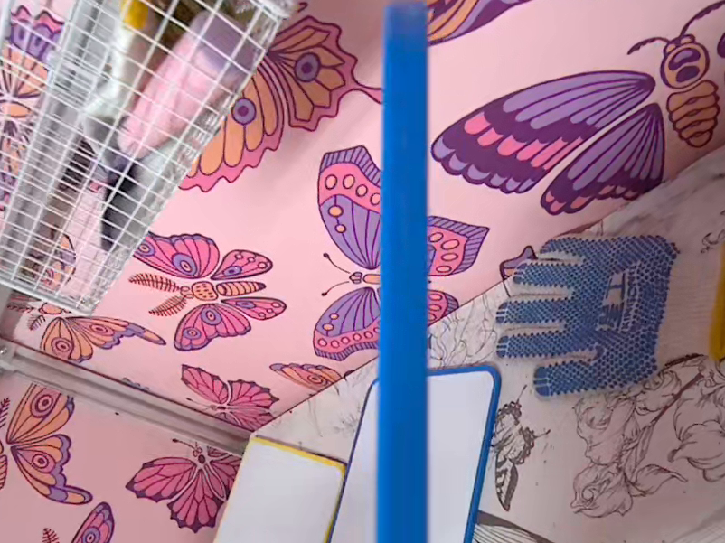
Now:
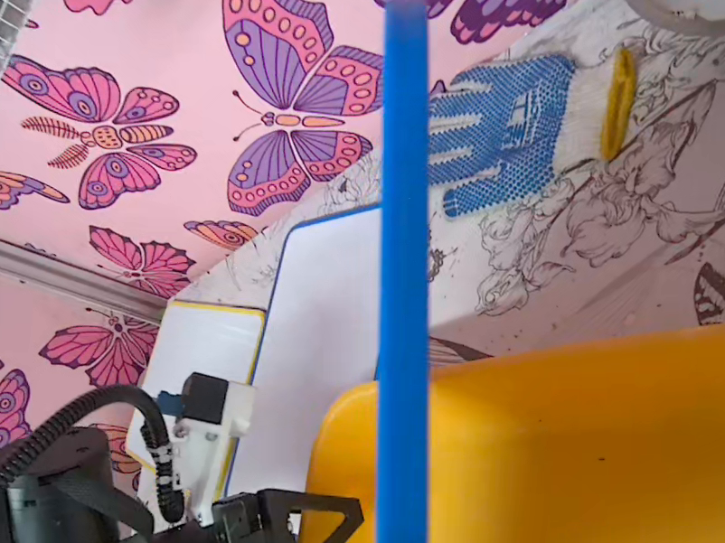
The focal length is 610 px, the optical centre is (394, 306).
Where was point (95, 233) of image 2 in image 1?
[187, 371]
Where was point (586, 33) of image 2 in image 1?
[686, 215]
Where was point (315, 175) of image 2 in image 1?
hidden
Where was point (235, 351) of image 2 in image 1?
[314, 501]
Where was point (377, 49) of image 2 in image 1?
[466, 219]
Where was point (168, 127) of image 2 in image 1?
[261, 283]
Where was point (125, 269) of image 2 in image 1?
[211, 403]
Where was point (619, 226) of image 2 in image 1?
out of view
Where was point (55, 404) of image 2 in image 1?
[137, 539]
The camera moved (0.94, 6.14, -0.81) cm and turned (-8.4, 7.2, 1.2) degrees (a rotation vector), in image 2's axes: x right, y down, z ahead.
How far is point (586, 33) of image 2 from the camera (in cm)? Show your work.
Same point in image 1: (686, 215)
Lens distortion: small, but non-square pixels can throw off triangulation
Estimated depth ~ 46.5 cm
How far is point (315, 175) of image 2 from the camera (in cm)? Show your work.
Same point in image 1: hidden, so can't triangulate
Estimated depth ~ 70.8 cm
